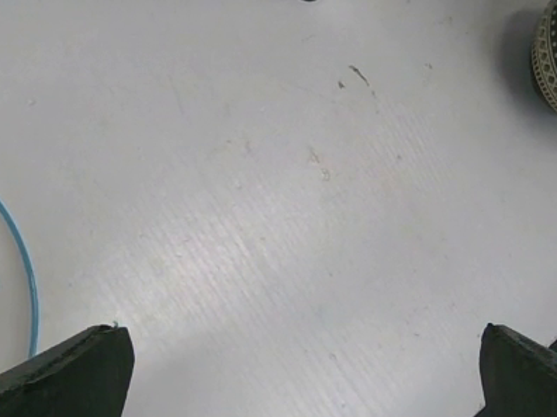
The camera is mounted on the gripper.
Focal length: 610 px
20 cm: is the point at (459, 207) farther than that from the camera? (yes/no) Yes
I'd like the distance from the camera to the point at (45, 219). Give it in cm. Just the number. 33.0
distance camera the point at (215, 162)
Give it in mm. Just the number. 367
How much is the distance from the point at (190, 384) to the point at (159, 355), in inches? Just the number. 0.9
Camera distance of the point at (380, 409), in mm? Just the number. 373
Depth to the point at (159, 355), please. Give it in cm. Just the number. 33.6
